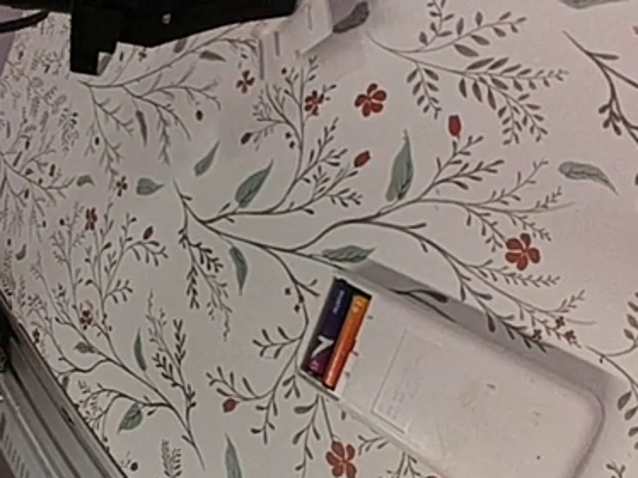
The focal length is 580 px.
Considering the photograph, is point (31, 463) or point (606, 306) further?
point (31, 463)

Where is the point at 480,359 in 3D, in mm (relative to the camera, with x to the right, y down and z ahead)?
(59, 43, 205)

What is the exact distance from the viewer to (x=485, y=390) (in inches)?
7.91

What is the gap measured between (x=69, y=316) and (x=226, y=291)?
184mm

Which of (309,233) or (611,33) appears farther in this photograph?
(309,233)

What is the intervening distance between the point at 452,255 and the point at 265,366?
0.12 m

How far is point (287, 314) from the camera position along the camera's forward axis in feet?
0.95

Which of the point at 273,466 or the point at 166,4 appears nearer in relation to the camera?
the point at 166,4

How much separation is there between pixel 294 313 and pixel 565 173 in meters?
0.14

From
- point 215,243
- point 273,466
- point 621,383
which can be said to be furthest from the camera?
point 215,243

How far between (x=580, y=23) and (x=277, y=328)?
0.20m

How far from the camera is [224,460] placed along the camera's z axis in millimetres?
301

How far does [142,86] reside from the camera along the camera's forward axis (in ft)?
1.33

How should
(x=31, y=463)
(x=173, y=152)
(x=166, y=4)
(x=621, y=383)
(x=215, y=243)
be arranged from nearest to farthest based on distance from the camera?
1. (x=621, y=383)
2. (x=166, y=4)
3. (x=215, y=243)
4. (x=173, y=152)
5. (x=31, y=463)

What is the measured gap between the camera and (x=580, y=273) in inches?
7.98

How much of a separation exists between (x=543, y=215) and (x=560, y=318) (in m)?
0.04

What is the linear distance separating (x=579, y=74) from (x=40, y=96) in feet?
1.67

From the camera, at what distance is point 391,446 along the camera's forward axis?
24.1cm

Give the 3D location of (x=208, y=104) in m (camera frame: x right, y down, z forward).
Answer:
(-0.067, -0.084, 0.352)

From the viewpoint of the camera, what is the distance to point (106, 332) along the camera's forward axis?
39.0 cm

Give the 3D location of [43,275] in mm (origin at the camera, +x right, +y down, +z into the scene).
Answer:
(-240, 31, 469)

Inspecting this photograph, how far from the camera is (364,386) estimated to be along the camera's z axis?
234 mm

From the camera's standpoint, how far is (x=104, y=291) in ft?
1.31
